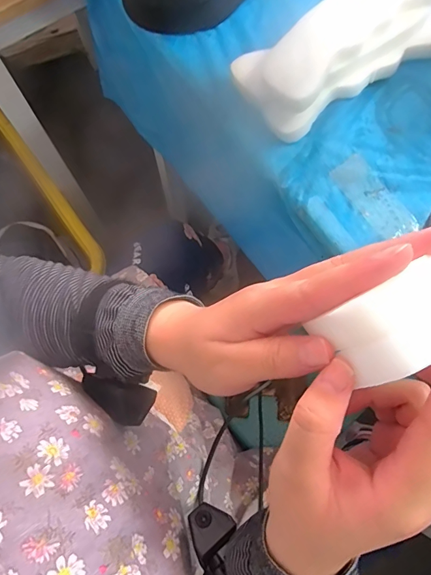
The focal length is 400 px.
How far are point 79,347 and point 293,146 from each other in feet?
1.05

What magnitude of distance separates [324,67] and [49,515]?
1.585 feet

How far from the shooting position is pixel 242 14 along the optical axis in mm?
527

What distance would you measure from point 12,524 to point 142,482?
0.344 feet

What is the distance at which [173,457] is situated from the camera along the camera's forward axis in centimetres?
37.1

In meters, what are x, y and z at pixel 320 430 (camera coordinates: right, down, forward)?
(0.045, 0.061, 0.165)

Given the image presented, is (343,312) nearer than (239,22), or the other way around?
(343,312)

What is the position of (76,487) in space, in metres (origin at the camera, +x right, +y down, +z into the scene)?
(-0.087, 0.126, 0.246)

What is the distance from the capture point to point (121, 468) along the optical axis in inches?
11.14

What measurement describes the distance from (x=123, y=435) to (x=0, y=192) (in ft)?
3.38

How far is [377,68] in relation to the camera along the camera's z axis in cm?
46.6

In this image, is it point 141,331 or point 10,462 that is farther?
point 141,331

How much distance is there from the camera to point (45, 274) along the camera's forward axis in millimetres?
341

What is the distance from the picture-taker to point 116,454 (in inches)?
11.39

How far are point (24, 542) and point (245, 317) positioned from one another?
0.555 ft

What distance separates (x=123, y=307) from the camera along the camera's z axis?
0.28 metres

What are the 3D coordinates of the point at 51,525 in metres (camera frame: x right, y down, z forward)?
(-0.094, 0.138, 0.225)

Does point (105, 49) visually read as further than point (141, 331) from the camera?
Yes

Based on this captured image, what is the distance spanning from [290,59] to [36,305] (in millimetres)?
362

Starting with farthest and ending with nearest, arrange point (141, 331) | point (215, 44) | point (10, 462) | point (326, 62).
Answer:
point (215, 44)
point (326, 62)
point (141, 331)
point (10, 462)

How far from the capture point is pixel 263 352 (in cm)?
19.2

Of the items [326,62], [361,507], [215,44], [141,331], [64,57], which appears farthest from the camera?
[64,57]

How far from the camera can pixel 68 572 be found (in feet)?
0.70
